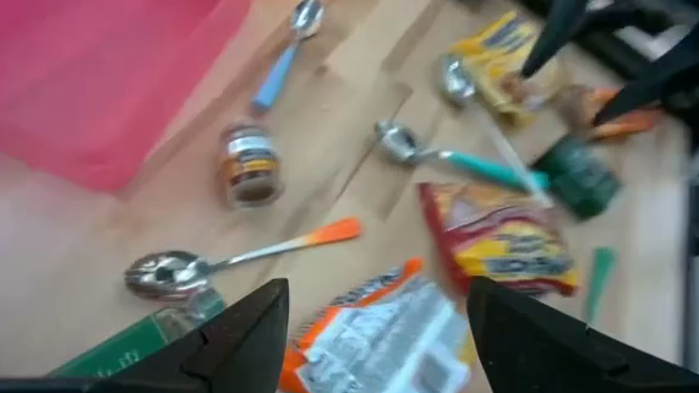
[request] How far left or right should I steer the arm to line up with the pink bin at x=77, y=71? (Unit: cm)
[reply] To be in line with the pink bin at x=77, y=71, the fingertips should slide 21.5 centimeters left.
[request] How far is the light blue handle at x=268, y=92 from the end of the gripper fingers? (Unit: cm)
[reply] The gap from the gripper tips to the light blue handle at x=268, y=92 is around 27.0 centimeters.
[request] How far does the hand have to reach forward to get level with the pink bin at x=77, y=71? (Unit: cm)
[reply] Only counting the approach direction, the pink bin at x=77, y=71 is forward of the fingertip plane by 22.5 centimeters.
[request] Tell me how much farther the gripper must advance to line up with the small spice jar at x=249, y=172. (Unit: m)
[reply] In the pointing direction, the distance still to close between the jaws and the small spice jar at x=249, y=172 is 0.169 meters.
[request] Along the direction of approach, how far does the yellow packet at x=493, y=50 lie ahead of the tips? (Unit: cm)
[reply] Along where the gripper points, the separation between its tips and the yellow packet at x=493, y=50 is 37.4 centimeters.
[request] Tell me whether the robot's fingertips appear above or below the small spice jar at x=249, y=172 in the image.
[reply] The robot's fingertips appear below the small spice jar at x=249, y=172 in the image.
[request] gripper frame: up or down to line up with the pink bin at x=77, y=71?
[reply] In the gripper frame, pointing straight at the pink bin at x=77, y=71 requires the gripper to move up.
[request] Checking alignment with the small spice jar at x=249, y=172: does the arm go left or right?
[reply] The side of the gripper that the small spice jar at x=249, y=172 is on is the left.
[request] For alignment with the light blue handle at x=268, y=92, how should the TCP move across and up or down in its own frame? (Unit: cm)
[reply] To center the light blue handle at x=268, y=92 on the tool axis, the gripper moves 7.4 centimeters left and 4.6 centimeters up.
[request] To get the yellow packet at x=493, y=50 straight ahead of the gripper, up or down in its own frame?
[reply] In the end effector's frame, the vertical direction toward the yellow packet at x=493, y=50 is up.
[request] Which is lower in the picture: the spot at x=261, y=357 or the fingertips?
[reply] The spot at x=261, y=357 is lower in the picture.
